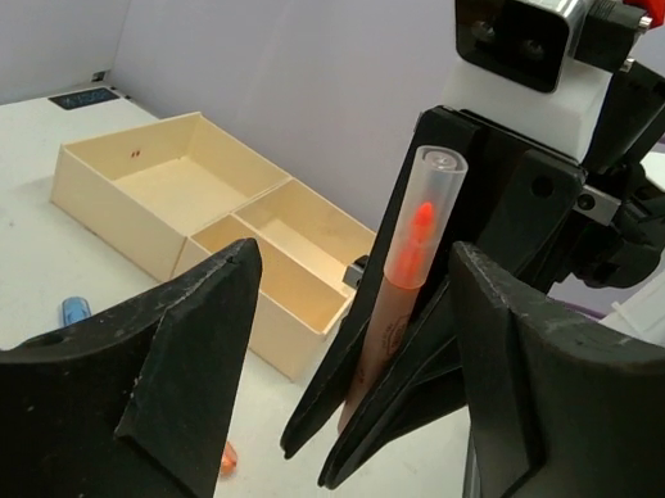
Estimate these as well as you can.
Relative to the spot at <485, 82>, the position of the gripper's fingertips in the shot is lower.
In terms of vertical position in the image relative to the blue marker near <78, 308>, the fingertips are further up.
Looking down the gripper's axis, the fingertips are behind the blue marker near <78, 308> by 11.9 cm.
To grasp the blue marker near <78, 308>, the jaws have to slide left.
